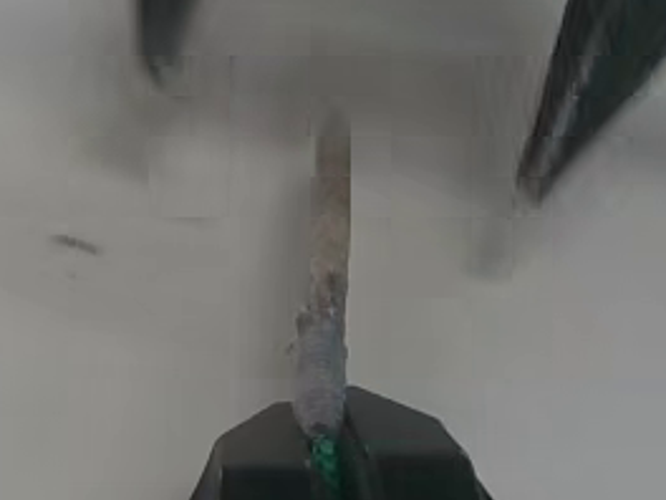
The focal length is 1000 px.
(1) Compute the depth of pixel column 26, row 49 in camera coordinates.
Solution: 14.3 centimetres
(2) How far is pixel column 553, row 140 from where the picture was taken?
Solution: 11.8 centimetres
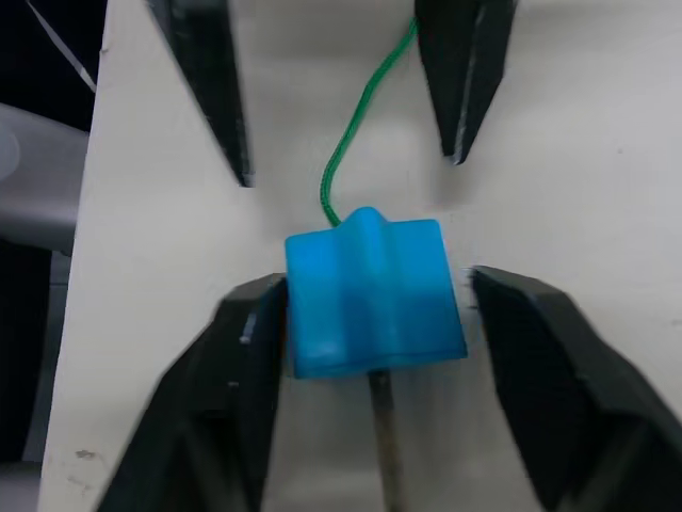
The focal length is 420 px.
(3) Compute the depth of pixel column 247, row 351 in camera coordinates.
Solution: 6.9 centimetres
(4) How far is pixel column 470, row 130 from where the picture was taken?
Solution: 8.9 centimetres
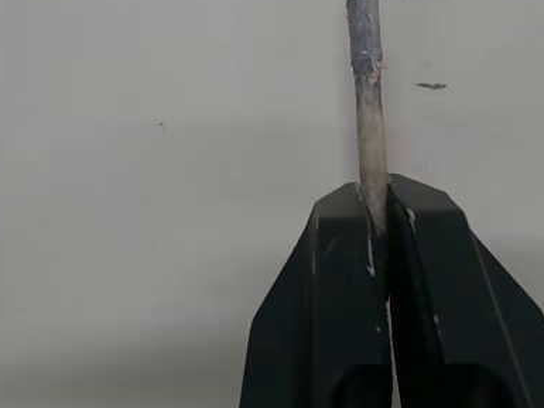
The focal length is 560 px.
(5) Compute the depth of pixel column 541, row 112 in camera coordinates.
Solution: 11.0 centimetres
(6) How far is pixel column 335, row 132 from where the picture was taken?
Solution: 10.9 centimetres
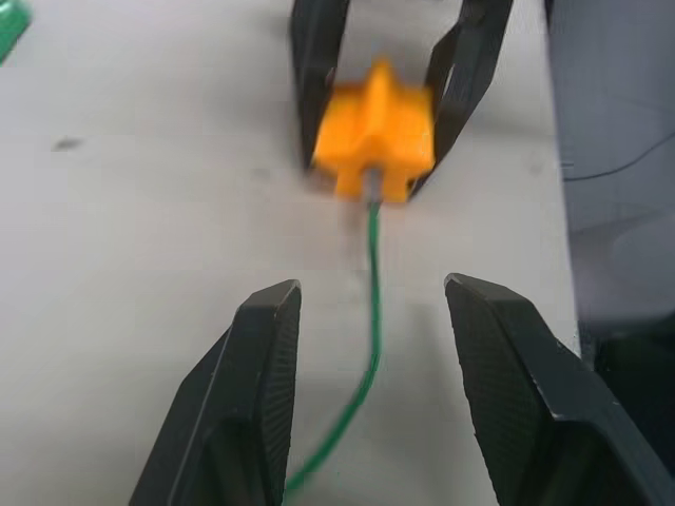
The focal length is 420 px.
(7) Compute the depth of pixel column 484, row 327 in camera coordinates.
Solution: 7.5 centimetres
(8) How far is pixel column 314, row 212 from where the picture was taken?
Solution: 13.0 centimetres
